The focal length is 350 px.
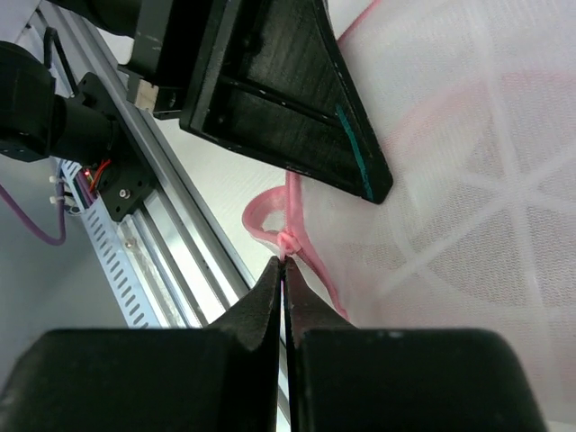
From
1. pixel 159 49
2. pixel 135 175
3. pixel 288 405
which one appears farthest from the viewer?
pixel 135 175

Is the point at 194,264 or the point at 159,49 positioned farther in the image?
the point at 194,264

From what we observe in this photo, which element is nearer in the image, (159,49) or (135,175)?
(159,49)

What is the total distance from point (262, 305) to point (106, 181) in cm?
36.0

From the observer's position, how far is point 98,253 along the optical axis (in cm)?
39.6

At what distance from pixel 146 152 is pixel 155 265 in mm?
122

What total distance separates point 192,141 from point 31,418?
0.344 meters

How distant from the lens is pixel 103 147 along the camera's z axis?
381mm

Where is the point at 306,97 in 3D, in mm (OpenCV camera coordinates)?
(8, -46, 136)

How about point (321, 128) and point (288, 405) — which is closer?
point (288, 405)

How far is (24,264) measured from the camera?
46.0 centimetres

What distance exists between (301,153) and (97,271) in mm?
342

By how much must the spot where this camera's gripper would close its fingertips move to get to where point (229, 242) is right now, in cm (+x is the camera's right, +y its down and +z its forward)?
(-5.0, 0.2, 16.9)

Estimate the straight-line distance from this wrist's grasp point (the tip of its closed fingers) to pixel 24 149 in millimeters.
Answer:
293

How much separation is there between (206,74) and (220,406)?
11.3 cm

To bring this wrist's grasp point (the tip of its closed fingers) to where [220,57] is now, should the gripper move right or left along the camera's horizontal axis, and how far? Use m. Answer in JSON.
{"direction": "left", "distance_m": 0.021}

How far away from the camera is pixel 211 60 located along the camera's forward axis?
0.120 meters

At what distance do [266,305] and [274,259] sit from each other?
51 millimetres

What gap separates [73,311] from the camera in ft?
1.322

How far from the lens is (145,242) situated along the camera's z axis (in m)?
0.363

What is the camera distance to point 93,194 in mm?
411

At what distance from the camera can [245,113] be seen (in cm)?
14.0

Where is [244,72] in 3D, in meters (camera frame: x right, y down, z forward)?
(-0.016, -0.056, 0.136)

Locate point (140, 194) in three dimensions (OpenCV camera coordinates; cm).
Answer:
(-15.0, -2.3, 36.2)

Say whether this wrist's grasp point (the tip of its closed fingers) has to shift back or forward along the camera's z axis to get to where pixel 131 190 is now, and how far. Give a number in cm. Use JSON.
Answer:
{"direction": "forward", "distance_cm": 21.9}

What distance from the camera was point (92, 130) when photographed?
36.6cm

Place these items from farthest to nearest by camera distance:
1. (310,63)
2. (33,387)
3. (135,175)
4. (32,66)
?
(135,175) → (32,66) → (310,63) → (33,387)
